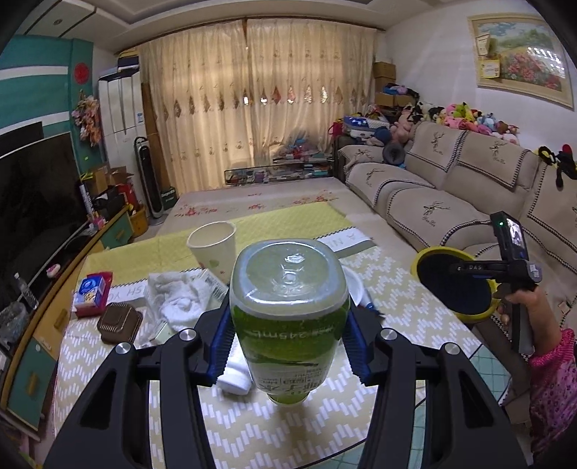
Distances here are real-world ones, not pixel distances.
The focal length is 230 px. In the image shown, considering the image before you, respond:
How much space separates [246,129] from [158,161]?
1.167 metres

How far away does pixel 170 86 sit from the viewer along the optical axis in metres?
2.044

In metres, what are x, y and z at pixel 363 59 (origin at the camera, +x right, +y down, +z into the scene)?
(0.987, -2.285, 2.179)

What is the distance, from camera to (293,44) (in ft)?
6.684

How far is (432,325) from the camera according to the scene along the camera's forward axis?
0.820 feet

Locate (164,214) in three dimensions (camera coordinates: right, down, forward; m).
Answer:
(-1.376, -0.231, 2.244)

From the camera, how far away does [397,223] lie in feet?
4.415

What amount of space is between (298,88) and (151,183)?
2055 mm

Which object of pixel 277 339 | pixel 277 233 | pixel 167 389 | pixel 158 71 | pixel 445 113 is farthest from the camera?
pixel 158 71

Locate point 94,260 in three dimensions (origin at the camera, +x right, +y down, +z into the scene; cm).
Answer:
(-43.3, 5.6, 36.4)

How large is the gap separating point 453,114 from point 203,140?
9.083ft

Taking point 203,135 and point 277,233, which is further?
point 203,135

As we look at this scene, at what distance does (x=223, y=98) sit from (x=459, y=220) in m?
2.701

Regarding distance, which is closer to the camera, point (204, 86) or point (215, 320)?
point (215, 320)

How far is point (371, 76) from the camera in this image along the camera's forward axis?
2308mm

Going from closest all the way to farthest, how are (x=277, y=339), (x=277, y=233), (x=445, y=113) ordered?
(x=277, y=339), (x=277, y=233), (x=445, y=113)

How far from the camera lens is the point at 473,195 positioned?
1.177 metres

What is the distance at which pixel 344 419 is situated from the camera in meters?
0.165

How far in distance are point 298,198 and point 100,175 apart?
1878 millimetres

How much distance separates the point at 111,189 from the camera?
160.7cm

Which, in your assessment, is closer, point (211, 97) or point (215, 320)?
point (215, 320)

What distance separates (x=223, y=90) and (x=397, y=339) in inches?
116.24

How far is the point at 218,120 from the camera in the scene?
245.2 cm
